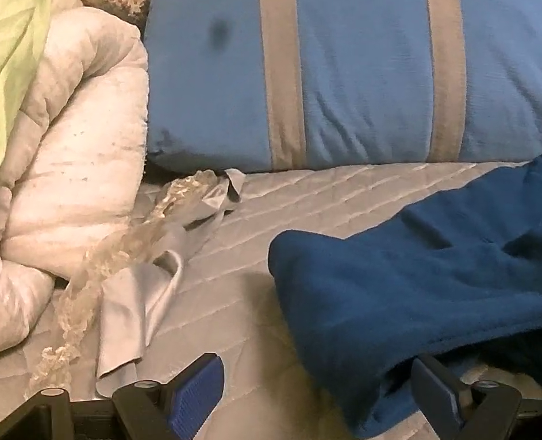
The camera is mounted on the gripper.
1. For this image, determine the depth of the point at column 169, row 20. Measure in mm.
In camera coordinates, the point at column 169, row 20 has a depth of 510 millimeters.
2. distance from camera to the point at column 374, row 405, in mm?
Relative to the camera, the point at column 374, row 405 sits at a depth of 160 millimeters.
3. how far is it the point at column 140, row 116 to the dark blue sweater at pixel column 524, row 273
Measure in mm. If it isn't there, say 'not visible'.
distance from the point at column 140, row 116 to the dark blue sweater at pixel column 524, row 273 is roughly 423 millimeters
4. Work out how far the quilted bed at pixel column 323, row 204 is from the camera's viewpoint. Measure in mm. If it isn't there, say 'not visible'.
The quilted bed at pixel column 323, row 204 is at a depth of 462 millimeters.
